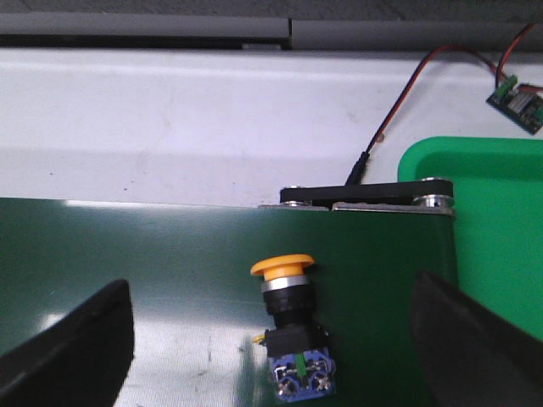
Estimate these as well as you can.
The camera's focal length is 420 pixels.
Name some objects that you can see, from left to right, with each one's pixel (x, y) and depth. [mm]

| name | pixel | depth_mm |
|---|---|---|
| dark green tray | [198, 308] | 257 |
| black metal bracket | [405, 192] | 278 |
| green plastic tray | [498, 183] | 342 |
| small green circuit board | [525, 108] | 359 |

